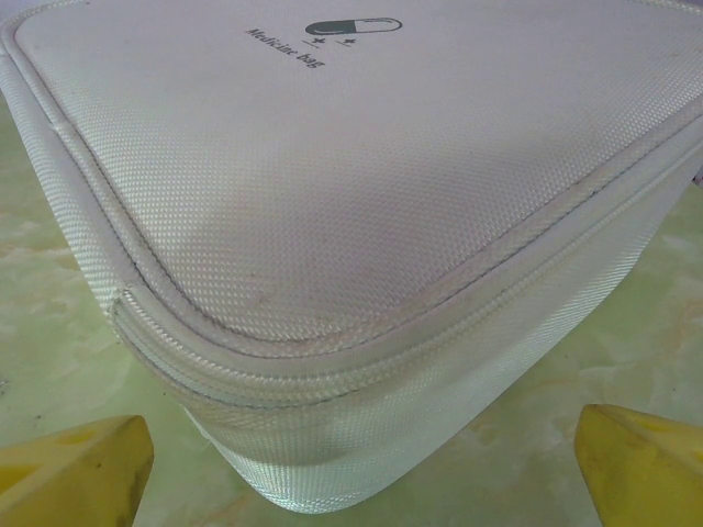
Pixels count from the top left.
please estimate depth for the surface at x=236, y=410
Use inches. roughly 3.1 inches
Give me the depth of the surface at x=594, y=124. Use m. roughly 0.117 meters
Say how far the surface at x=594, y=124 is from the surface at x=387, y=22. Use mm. roughly 99 millimeters
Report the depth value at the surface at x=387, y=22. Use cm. roughly 17.4 centimeters
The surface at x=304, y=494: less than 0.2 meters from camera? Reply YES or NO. YES
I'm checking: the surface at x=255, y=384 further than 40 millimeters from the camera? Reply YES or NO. YES
